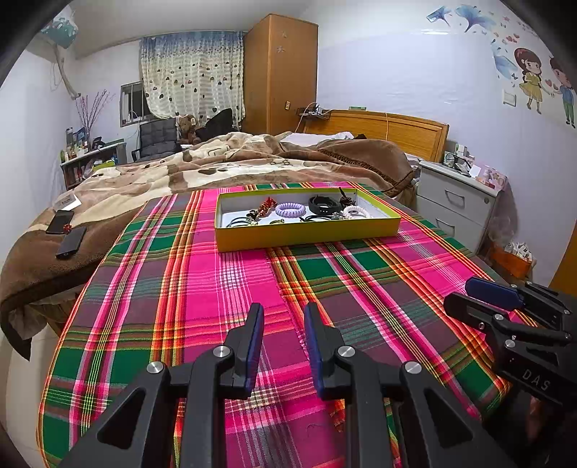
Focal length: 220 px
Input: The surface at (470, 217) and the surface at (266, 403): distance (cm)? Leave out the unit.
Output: 101
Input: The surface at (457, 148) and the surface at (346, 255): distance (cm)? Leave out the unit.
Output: 131
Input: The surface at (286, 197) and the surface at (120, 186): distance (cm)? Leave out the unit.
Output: 82
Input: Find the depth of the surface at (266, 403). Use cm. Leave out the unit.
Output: 12
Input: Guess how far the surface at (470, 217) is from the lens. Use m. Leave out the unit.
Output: 0.69
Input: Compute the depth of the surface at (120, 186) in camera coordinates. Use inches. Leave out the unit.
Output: 29
